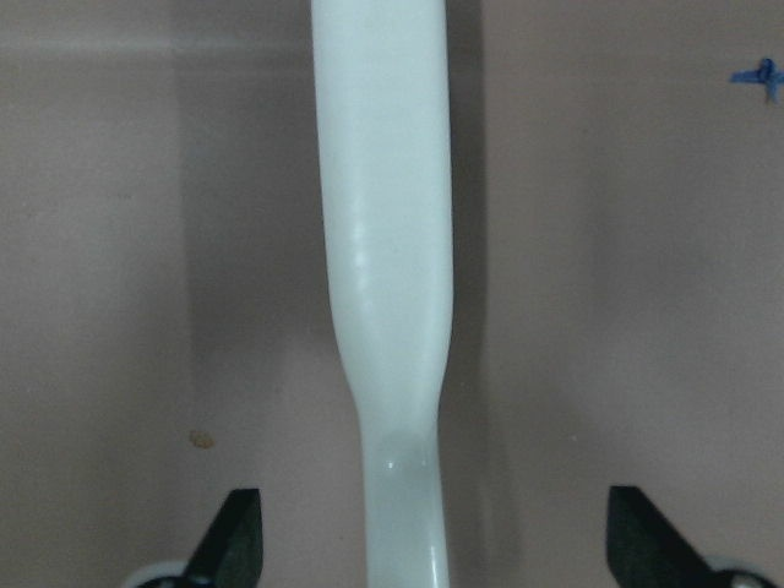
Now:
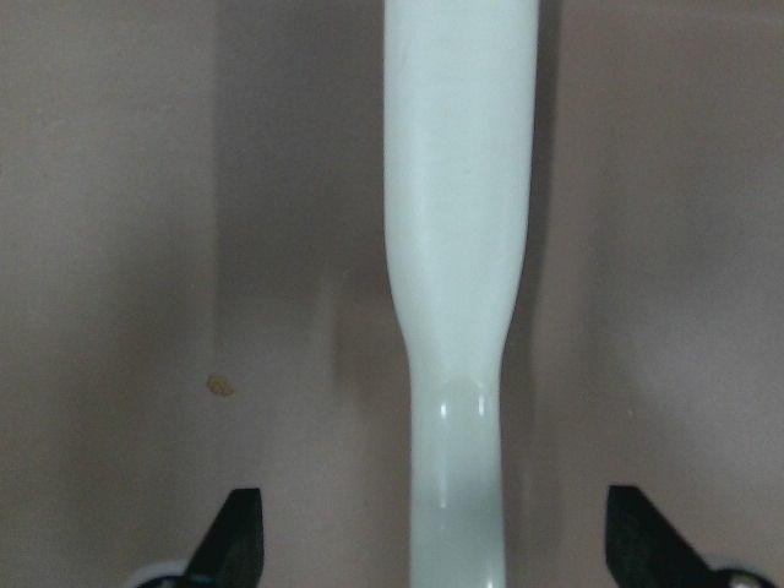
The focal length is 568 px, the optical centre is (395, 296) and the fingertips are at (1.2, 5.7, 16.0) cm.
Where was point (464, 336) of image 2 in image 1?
[405, 391]
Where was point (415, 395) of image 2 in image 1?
[365, 444]
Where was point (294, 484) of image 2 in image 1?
[275, 524]
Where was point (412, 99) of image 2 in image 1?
[343, 194]
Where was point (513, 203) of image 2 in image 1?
[440, 274]
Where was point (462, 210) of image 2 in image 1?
[394, 283]
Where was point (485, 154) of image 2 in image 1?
[410, 236]
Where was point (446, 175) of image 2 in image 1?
[377, 255]
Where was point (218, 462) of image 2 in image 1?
[204, 507]
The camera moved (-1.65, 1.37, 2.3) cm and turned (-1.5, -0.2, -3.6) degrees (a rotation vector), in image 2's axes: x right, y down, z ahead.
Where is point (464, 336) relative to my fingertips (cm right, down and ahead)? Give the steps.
In image 1: (405, 391)
Lens distortion: small
Without the rotation = (405, 391) rotated by (1.5, 0.2, 3.6) degrees = (401, 376)
Disparity in x = 401 - 464 = -63 px
Pixels from centre = 401 - 395 = 6 px
Depth = (focal length * move right - pixels from centre * move ahead) / disparity = (568 * (-1.65) - 6 * 2.3) / (-63) = (-937.2 - 13.8) / (-63) = -951 / (-63) = 15.1 cm
Right of the camera = (x - centre x) * depth / focal length = (464 - 395) * 15.1 / 568 = 1.8 cm
Down from the camera = (y - centre y) * depth / focal length = (336 - 296) * 15.1 / 568 = 1.1 cm
From the fingertips = (right, down, depth) - fingertips = (1.8, 1.1, 15.1) - (1.2, 5.7, 16.0) = (0.6, -4.6, -0.9) cm
Between the fingers? no
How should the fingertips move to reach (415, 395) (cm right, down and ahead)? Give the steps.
In image 1: (365, 444)
Lens distortion: small
Without the rotation = (365, 444) rotated by (1.5, 0.2, 3.6) degrees = (358, 426)
Disparity in x = 358 - 415 = -57 px
Pixels from centre = 358 - 395 = -37 px
Depth = (focal length * move right - pixels from centre * move ahead) / disparity = (568 * (-1.65) - (-37) * 2.3) / (-57) = (-937.2 - (-85.1)) / (-57) = -852.1 / (-57) = 14.9 cm
Right of the camera = (x - centre x) * depth / focal length = (415 - 395) * 14.9 / 568 = 0.5 cm
Down from the camera = (y - centre y) * depth / focal length = (395 - 296) * 14.9 / 568 = 2.6 cm
From the fingertips = (right, down, depth) - fingertips = (0.5, 2.6, 14.9) - (1.2, 5.7, 16.0) = (-0.7, -3.1, -1.1) cm
Between the fingers? no
